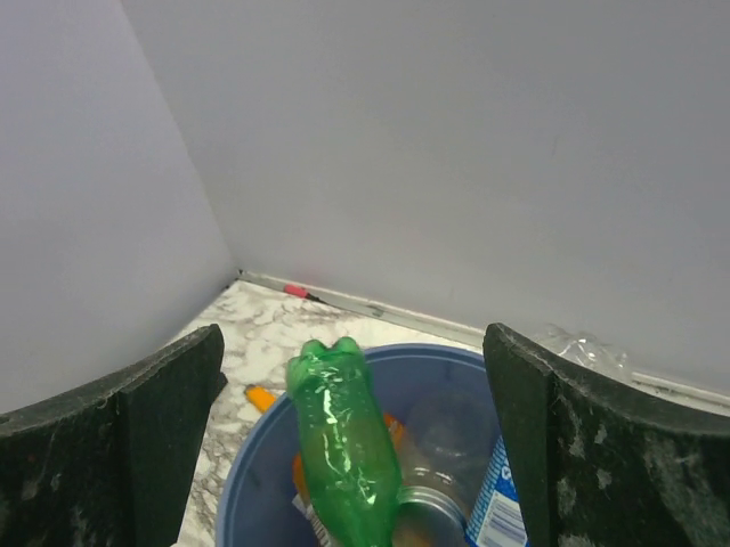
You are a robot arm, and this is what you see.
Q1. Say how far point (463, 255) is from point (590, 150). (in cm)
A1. Approximately 23.9 centimeters.

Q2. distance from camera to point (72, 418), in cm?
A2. Somewhere near 7.7 centimeters.

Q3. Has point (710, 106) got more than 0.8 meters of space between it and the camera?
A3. No

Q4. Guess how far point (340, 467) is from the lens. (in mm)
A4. It's 267 millimeters away.

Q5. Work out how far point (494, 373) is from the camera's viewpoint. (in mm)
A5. Close to 138 millimeters.

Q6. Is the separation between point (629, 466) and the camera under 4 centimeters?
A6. No

